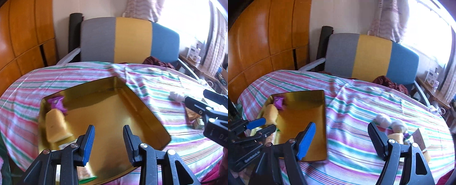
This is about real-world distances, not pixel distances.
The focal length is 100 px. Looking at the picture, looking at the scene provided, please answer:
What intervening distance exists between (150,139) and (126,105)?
131 mm

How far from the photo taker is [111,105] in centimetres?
30.0

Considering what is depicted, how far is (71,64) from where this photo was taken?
50.5 centimetres

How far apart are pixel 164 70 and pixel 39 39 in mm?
1295

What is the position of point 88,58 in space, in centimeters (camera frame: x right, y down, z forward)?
(-28.1, -38.1, 98.6)

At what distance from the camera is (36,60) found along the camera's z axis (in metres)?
0.770

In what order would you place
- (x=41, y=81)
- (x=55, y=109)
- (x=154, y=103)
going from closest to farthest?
(x=55, y=109)
(x=154, y=103)
(x=41, y=81)

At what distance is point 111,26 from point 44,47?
822 millimetres

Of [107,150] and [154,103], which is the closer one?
[107,150]

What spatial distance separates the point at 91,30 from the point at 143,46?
566 mm

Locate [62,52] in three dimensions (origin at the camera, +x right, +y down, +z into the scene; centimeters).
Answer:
(-76.3, -63.6, 120.2)

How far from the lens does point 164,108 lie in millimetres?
301

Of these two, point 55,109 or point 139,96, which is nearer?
point 55,109

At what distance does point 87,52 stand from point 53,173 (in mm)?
1069

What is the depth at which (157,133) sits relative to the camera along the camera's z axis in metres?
0.203

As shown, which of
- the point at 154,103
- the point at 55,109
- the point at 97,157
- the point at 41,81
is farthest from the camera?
the point at 41,81

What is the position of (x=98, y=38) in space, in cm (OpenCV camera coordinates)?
(-15.6, -56.9, 87.7)

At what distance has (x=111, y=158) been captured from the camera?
178mm

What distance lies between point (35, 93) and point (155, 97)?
533 mm

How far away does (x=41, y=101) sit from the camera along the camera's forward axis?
23.5 cm

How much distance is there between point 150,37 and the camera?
828 mm

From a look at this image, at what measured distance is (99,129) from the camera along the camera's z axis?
0.768 feet

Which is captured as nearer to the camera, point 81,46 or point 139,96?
point 139,96
